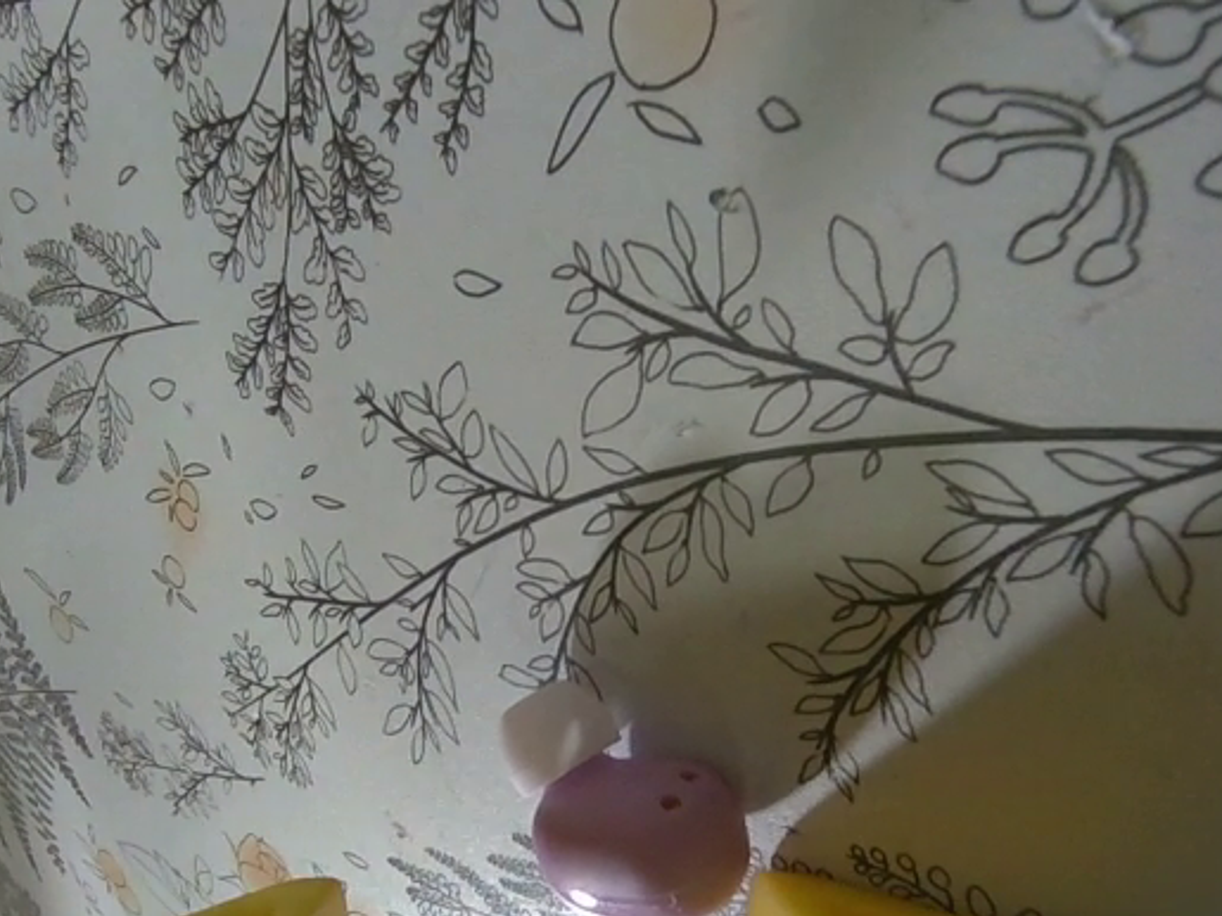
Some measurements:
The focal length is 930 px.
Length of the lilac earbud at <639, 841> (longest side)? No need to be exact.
0.03 metres.

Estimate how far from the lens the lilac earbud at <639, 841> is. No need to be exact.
0.08 metres.

